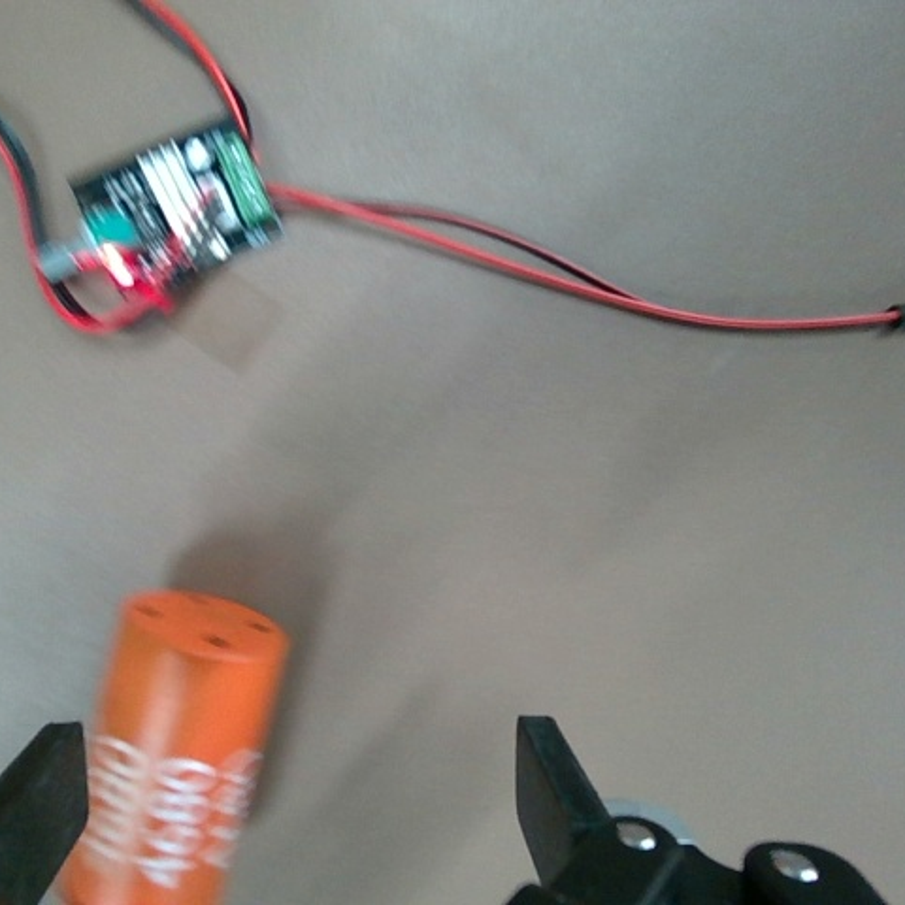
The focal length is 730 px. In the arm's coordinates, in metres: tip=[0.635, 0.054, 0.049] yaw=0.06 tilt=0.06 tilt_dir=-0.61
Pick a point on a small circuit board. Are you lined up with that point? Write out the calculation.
Small circuit board: pixel (172, 212)
Spot straight below the gripper: (307, 640)
Gap right in the picture ≈ -0.033 m
Gap up in the picture ≈ 0.124 m
Picture right, in the arm's axes = (cos(yaw), sin(yaw)) = (cos(0.06), sin(0.06)) = (0.998, 0.060)
Picture up, in the arm's axes = (-sin(yaw), cos(yaw)) = (-0.060, 0.998)
Move = gap right × picture right + gap up × picture up = -0.033 × (0.998, 0.060) + 0.124 × (-0.060, 0.998) = (-0.040, 0.122) m
Goal = tip + move = (0.635, 0.054) + (-0.040, 0.122) = (0.595, 0.176) m
Length of the move = √((-0.040)² + 0.122²) = 0.128 m
Lined up (within 0.02 m)? 0.128 ≥ 0.02, so no
